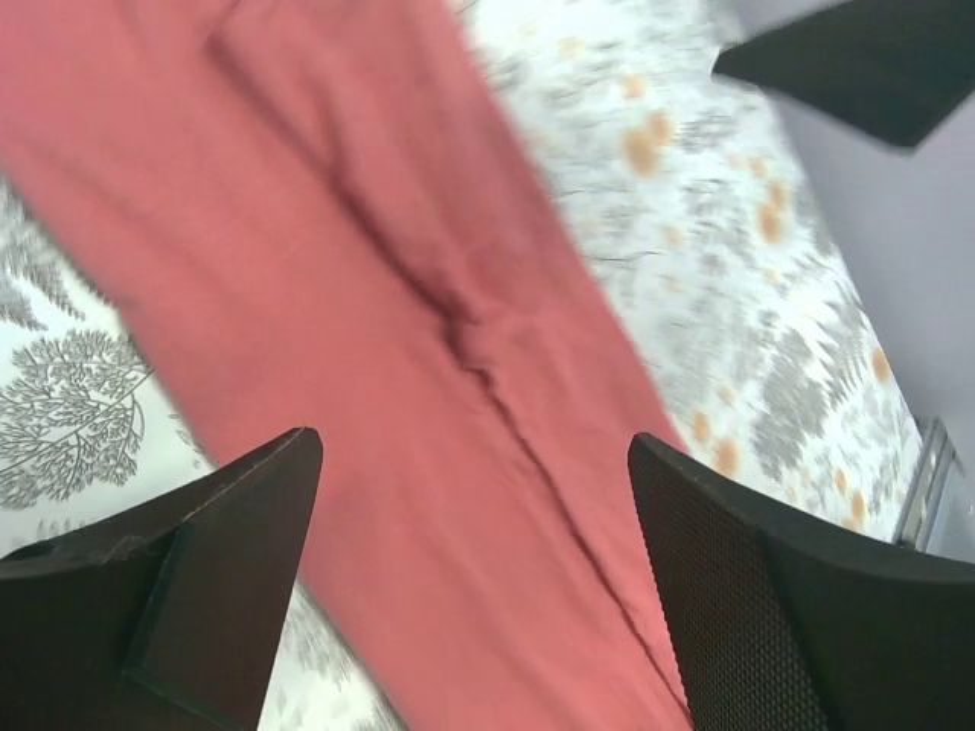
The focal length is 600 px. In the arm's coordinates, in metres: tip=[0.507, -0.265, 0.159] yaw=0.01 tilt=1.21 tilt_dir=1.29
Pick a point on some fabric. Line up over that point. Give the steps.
Fabric: at (293, 186)
Spot straight below the gripper: (286, 472)
Error right in the picture ≈ -0.011 m
Error up in the picture ≈ 0.128 m
Picture right, in the arm's axes = (cos(yaw), sin(yaw)) = (cos(0.01), sin(0.01)) = (1.000, 0.010)
Picture up, in the arm's axes = (-sin(yaw), cos(yaw)) = (-0.010, 1.000)
Move = error right × picture right + error up × picture up = -0.011 × (1.000, 0.010) + 0.128 × (-0.010, 1.000) = (-0.012, 0.128) m
New position = tip + move = (0.507, -0.265) + (-0.012, 0.128) = (0.495, -0.137) m
Length of the move = √((-0.012)² + 0.128²) = 0.129 m
Lined up before moving (within 0.02 m)? 0.129 ≥ 0.02, so no
